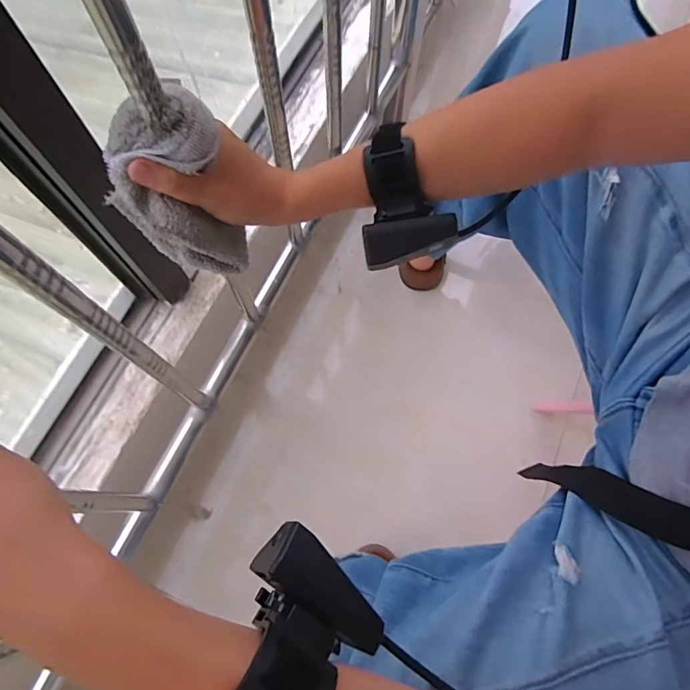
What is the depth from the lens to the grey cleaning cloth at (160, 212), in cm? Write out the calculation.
Opposite edges: (166, 79), (212, 272)
Real size parallel to the image plane ≈ 13.6 cm
Size in the image = √((212 - 166)² + (272 - 79)²) = 198 px
Focal length ≈ 460 px
Depth = focal length · real size / size in the image = 460 · 13.6 / 198 = 31.6 cm
